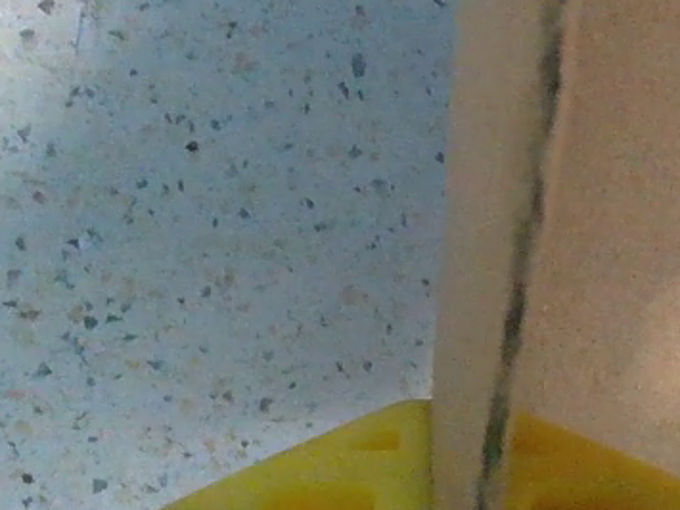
[request] Please tell me the depth of point column 161, row 443 as seen from the camera. I need it in inches. Roughly is fine. Leave out the unit.
[reply] 6
[request] I need to know which is nearer the camera, point column 627, row 292 or point column 234, row 424.
[reply] point column 627, row 292
[request] Where along the depth axis is point column 301, row 215, counting from the camera (inches)? Roughly is fine. Leave out the unit.
[reply] 7
[request] Which object, point column 322, row 301 or point column 338, row 505, has more distance to the camera?
[reply] point column 322, row 301
[request] Estimate the distance that separates point column 322, row 301 and point column 627, row 292. I need it in inches. Roughly is fine. Leave out the unit.
[reply] 3
[request] Distance between point column 301, row 215 and point column 161, row 443 please
I need it in inches. Roughly is fine. Leave out the unit.
[reply] 2
[request] How far does the camera sit from point column 142, row 137 (inches)? Roughly is fine. Leave out the unit.
[reply] 6
